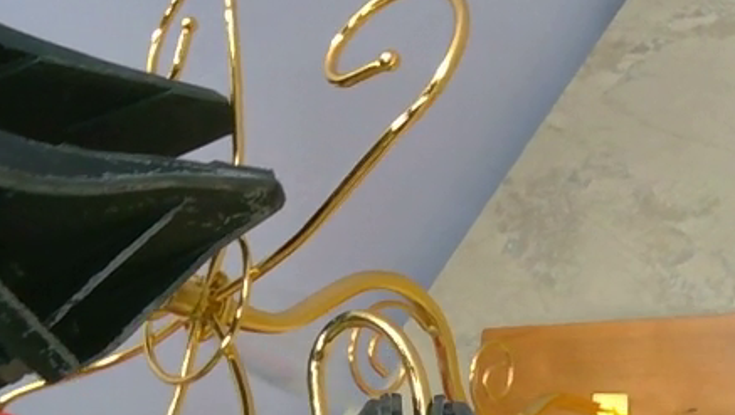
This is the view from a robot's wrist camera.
### What depth would a depth sensor at the camera report for the surface at (460,197)?
[A] 16 inches
[B] 27 inches
[C] 10 inches
[D] 44 inches
[B]

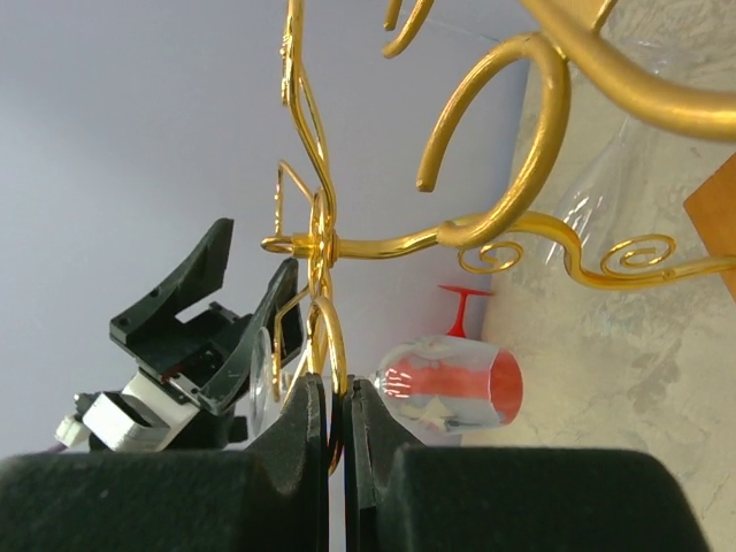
### What depth would a depth sensor at the camera report for the surface at (381,207)?
[A] 6 inches
[B] 3 inches
[C] 27 inches
[D] 13 inches
[C]

